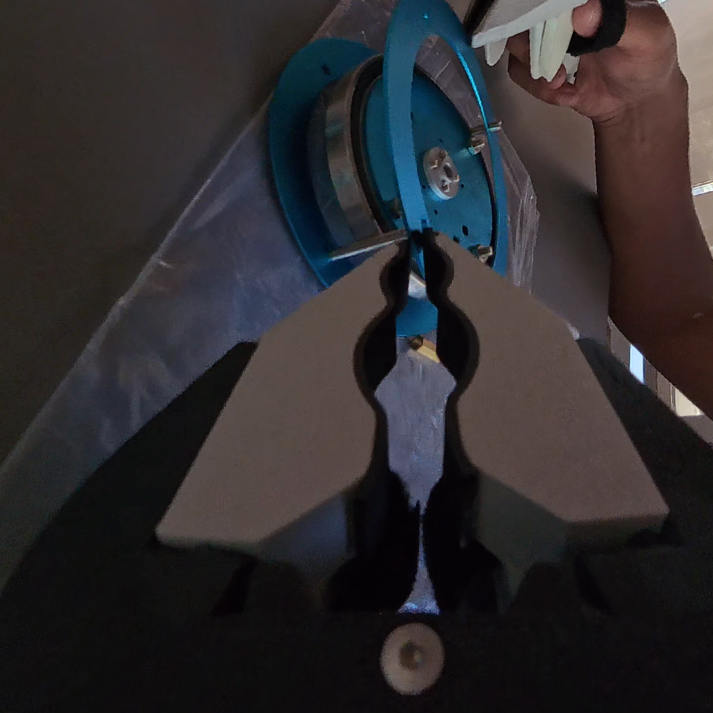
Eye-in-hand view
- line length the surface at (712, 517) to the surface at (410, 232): 3.9 inches
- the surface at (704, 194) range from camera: 83.4 inches
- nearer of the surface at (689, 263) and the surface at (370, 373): the surface at (370, 373)
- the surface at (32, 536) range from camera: 4.5 inches
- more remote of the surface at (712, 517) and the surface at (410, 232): the surface at (410, 232)
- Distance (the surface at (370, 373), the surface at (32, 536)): 2.8 inches
